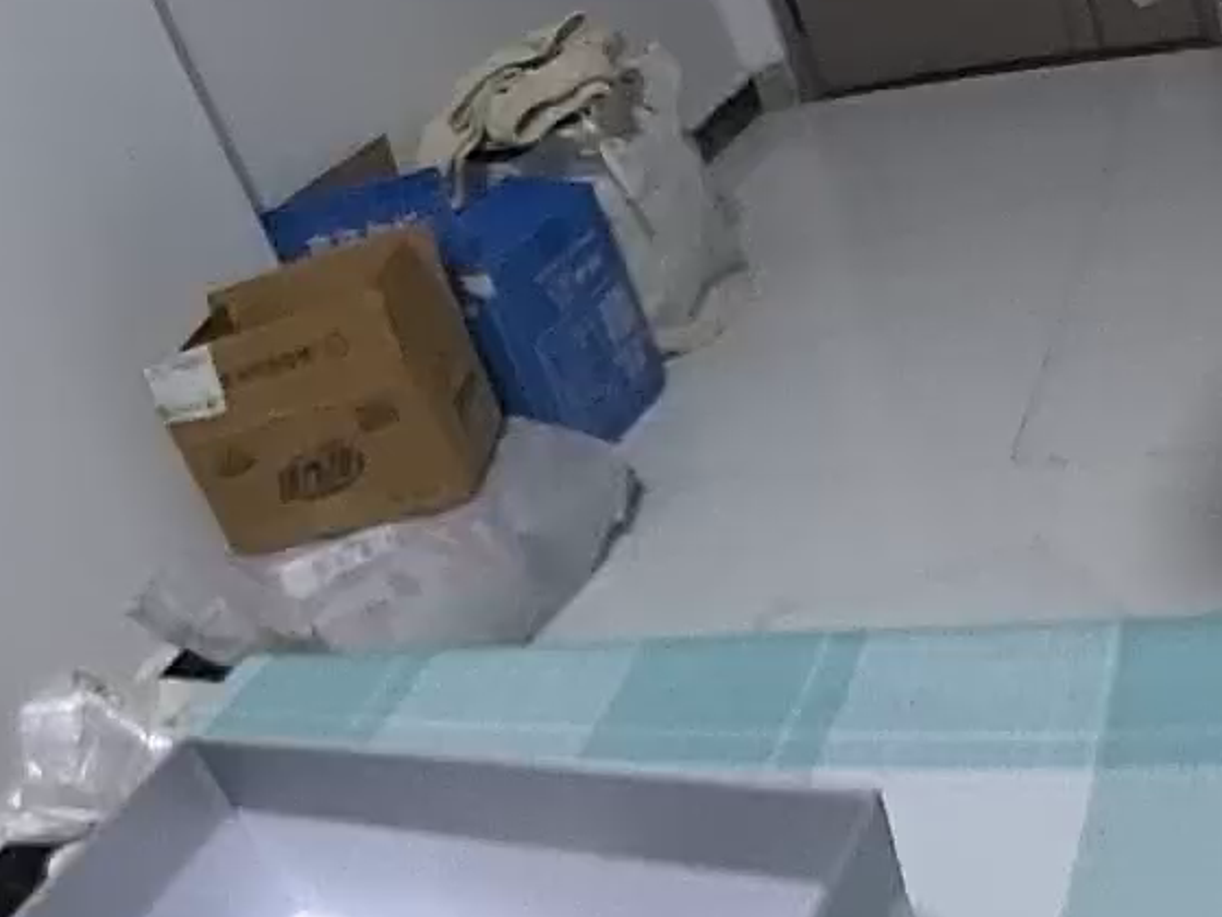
If the robot kept only the right half of the image, would the box at [328, 396] still be visible?
Answer:
no
Sweeping your eyes across from the left edge, would the box at [328, 396] be seen before or after the midpoint?
Answer:
before
